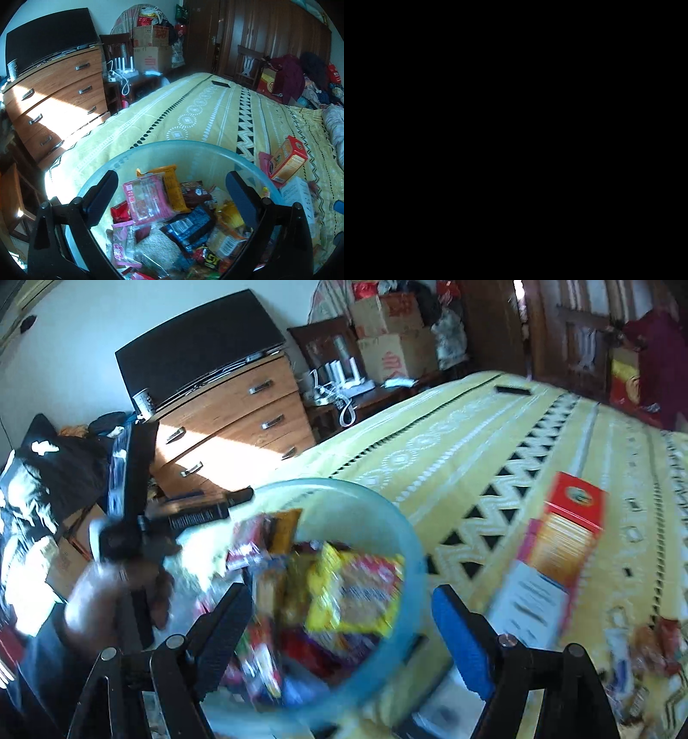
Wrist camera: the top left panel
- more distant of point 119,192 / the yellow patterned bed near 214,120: the yellow patterned bed near 214,120
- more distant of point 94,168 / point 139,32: point 139,32
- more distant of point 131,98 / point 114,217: point 131,98
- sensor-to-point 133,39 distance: 1205 mm
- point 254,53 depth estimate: 1293 mm
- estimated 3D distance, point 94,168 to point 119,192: 102 mm
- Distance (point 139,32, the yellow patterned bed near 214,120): 1379 mm
